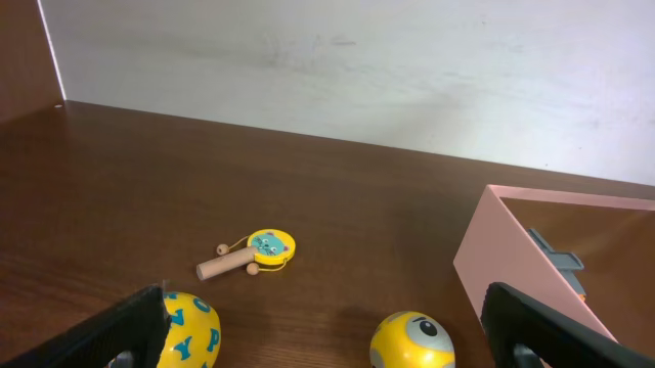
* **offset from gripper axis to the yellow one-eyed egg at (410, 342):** right 54 millimeters, down 115 millimeters
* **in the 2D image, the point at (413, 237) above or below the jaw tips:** above
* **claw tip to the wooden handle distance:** 234 millimeters
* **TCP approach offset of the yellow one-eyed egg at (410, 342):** 78 millimeters
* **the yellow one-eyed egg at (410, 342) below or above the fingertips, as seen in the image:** below
